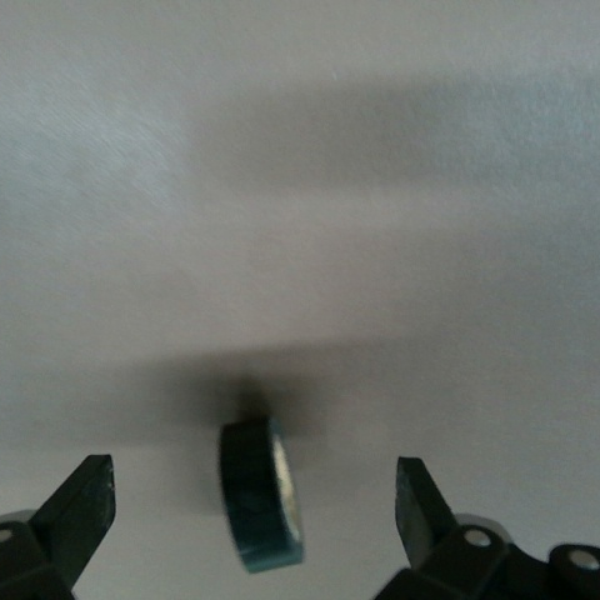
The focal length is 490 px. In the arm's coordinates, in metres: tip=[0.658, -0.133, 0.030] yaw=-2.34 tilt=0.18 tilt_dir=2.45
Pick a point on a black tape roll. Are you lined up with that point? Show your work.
Black tape roll: at (260, 495)
Spot straight below the gripper: (254, 488)
Error right in the image ≈ 0.003 m
Error up in the image ≈ 0.003 m
Image right, in the arm's axes = (cos(yaw), sin(yaw)) = (cos(-2.34), sin(-2.34)) = (-0.696, -0.718)
Image up, in the arm's axes = (-sin(yaw), cos(yaw)) = (0.718, -0.696)
Move = error right × image right + error up × image up = 0.003 × (-0.696, -0.718) + 0.003 × (0.718, -0.696) = (0.000, -0.004) m
Target = tip + move = (0.658, -0.133) + (0.000, -0.004) = (0.658, -0.137) m
Length of the move = √(0.000² + (-0.004)²) = 0.004 m
Lined up (within 0.02 m)? 0.004 < 0.02, so yes
